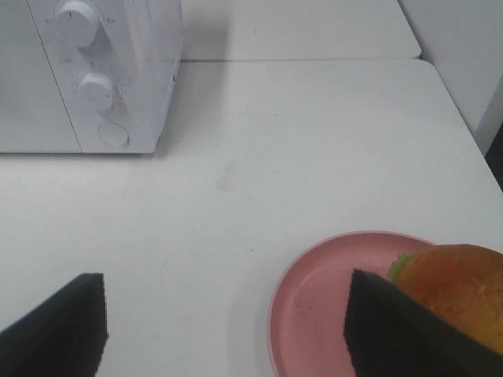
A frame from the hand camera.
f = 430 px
Operator question: is the burger at 459,281 to the gripper's left in this view? (yes/no) No.
Operator question: is the round pink plate at 316,322 to the gripper's left in this view? (yes/no) No.
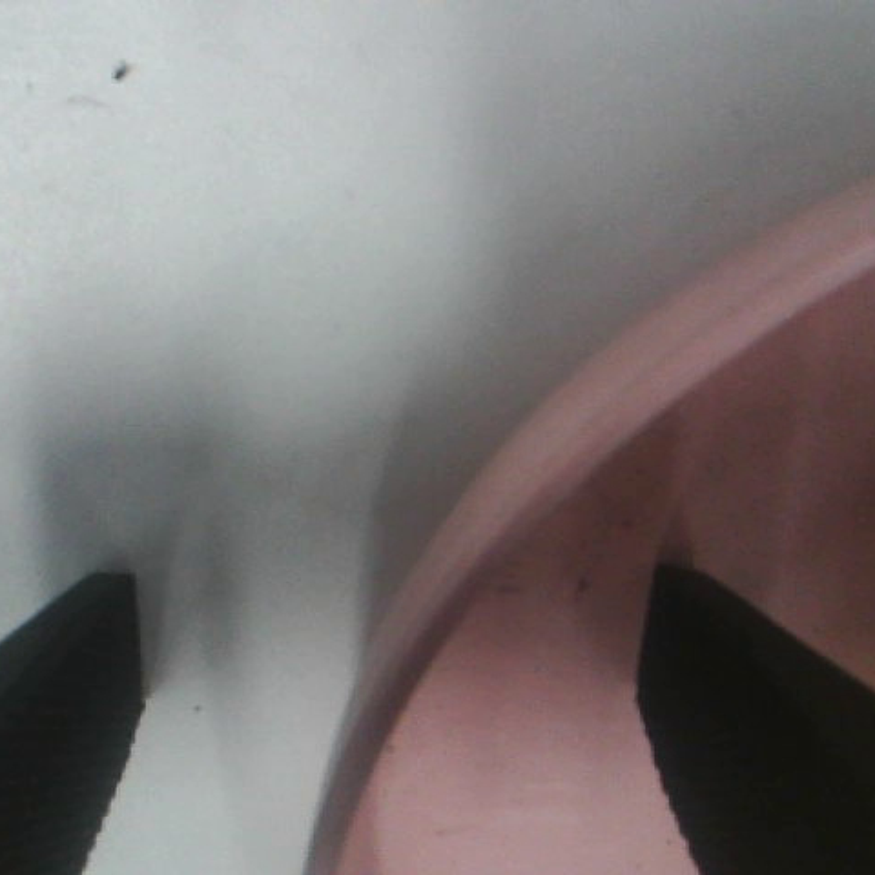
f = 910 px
Operator question: is the pink plate at 535,473 to the gripper's left in this view? (yes/no) No.
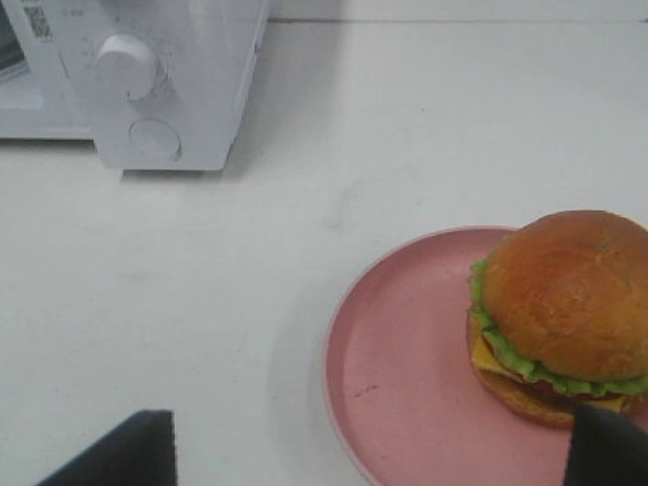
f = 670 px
Operator question: is the burger at 580,315 to the gripper's left in this view? (yes/no) No.
